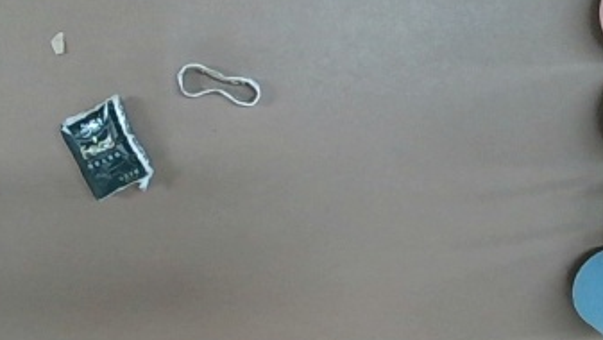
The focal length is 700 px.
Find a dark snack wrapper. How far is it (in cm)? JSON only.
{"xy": [104, 147], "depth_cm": 57.5}
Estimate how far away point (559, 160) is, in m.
0.594
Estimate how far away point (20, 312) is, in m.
0.644
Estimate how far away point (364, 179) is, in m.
0.605
